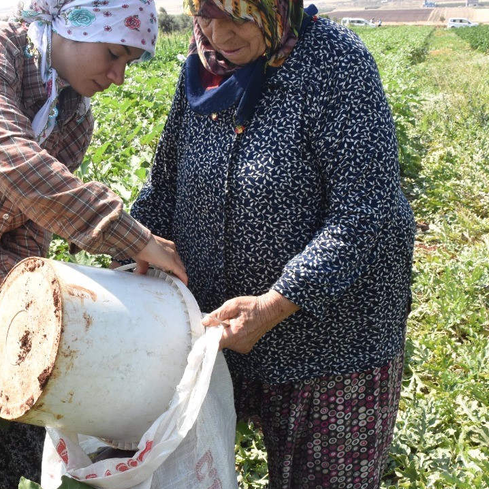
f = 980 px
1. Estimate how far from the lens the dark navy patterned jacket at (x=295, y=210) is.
1.68m
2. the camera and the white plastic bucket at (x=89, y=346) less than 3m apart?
Yes
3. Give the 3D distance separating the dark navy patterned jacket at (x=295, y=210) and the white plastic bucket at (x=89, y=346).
0.44m
